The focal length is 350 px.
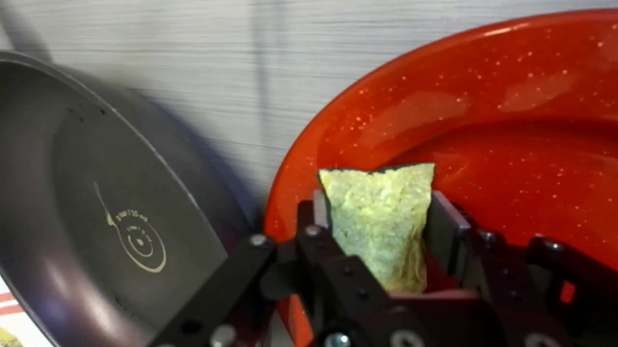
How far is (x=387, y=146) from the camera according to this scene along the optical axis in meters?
0.157

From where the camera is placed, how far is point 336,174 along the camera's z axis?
0.504ft

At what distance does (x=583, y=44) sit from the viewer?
11.3 cm

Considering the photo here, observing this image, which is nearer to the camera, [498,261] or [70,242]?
[498,261]

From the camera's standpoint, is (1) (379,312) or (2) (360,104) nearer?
(1) (379,312)

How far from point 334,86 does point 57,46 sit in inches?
8.49

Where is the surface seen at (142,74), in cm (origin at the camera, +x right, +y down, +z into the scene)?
(-10.7, -6.4, 22.8)

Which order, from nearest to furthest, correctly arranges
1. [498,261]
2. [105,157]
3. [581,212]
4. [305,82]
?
[498,261] → [581,212] → [305,82] → [105,157]

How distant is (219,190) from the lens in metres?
0.210

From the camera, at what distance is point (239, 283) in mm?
99

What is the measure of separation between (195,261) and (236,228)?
0.100 m

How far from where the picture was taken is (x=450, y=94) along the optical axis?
138 mm

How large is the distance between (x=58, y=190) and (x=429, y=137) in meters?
0.333

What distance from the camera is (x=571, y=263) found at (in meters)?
0.109

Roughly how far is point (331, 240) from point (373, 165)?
0.053 meters

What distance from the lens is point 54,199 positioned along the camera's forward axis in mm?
331

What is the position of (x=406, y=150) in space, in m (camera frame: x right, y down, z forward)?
(0.043, -0.010, 0.157)

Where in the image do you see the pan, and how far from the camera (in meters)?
(111, 179), 0.292 meters
